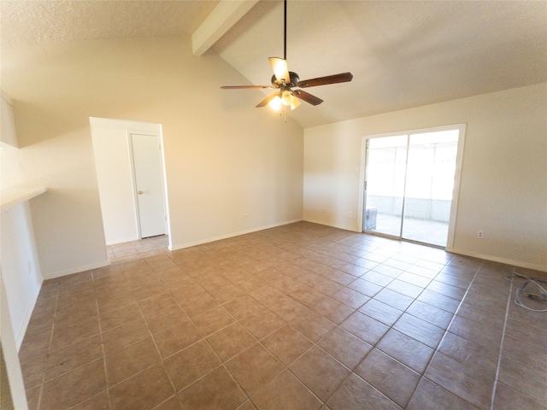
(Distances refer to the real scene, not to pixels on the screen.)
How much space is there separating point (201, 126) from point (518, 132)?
16.1 ft

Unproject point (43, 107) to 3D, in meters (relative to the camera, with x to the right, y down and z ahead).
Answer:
(-2.87, -1.22, 2.70)

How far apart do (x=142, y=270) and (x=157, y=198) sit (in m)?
2.05

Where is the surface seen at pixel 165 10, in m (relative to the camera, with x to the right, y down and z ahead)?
(-1.37, -2.46, 2.75)

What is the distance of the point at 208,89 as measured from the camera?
158 inches

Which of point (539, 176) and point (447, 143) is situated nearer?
point (539, 176)

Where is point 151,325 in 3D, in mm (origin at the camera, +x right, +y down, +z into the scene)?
(-1149, 1133, 2045)

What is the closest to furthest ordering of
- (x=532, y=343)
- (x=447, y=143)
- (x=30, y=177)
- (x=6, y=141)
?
1. (x=532, y=343)
2. (x=6, y=141)
3. (x=30, y=177)
4. (x=447, y=143)

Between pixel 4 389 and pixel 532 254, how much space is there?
5129 millimetres

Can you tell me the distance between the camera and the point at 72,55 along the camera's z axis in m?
2.78

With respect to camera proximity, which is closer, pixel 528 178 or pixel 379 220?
pixel 528 178

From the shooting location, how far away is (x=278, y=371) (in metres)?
1.55

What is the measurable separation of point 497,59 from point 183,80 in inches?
175

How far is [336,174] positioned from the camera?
5363 millimetres

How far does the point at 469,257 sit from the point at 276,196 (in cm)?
383

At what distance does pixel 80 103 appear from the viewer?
2914 mm

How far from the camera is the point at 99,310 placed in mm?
2260

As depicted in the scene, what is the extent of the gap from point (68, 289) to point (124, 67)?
3107 millimetres

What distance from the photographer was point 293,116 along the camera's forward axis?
5.45m

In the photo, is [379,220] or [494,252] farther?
[379,220]

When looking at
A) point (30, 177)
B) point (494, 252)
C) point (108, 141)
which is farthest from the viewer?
point (108, 141)

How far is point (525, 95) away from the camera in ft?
9.70

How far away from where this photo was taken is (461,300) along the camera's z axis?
7.81ft
